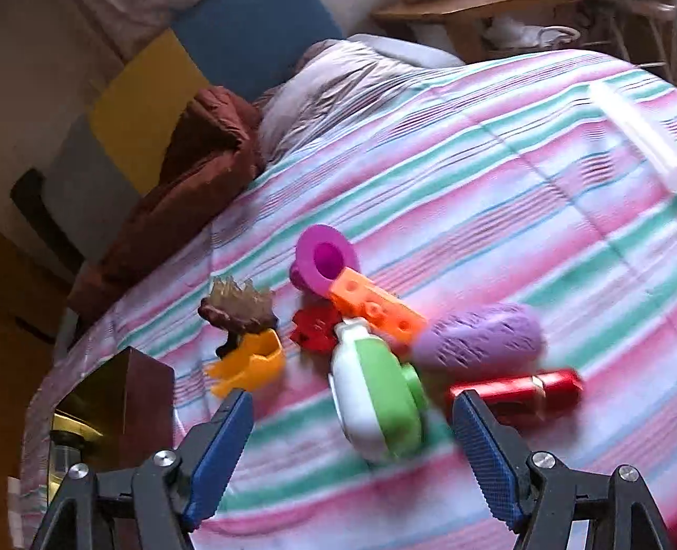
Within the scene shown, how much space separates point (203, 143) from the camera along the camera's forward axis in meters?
0.436

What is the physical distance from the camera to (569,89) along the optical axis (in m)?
0.251

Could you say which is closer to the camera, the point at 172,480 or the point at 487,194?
the point at 172,480

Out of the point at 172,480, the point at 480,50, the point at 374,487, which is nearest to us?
the point at 172,480

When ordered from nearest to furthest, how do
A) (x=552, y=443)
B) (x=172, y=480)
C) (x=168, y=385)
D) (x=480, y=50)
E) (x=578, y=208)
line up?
1. (x=172, y=480)
2. (x=552, y=443)
3. (x=578, y=208)
4. (x=168, y=385)
5. (x=480, y=50)

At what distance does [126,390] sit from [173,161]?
19.00 inches

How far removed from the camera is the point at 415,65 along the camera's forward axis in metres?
0.451

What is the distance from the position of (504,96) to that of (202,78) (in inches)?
29.59

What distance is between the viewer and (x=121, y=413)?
28.9 cm

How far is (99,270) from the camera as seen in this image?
18.69 inches

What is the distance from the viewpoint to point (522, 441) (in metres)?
0.073

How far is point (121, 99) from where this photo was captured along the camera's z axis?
2.193 feet

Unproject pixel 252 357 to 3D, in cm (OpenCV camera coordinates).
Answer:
(-5.9, 5.5, 21.0)

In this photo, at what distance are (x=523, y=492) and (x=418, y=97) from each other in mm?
400

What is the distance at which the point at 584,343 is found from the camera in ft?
0.452

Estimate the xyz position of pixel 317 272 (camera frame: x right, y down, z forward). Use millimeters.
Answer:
(-14, -2, 221)

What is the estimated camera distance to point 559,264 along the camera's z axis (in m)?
0.171

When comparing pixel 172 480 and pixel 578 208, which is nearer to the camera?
pixel 172 480

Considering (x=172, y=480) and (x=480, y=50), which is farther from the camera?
(x=480, y=50)

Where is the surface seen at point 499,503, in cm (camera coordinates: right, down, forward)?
(4.2, 5.9, 6.1)

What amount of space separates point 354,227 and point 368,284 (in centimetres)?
9.5

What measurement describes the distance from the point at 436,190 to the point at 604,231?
0.454 feet

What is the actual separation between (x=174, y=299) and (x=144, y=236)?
12.1 centimetres
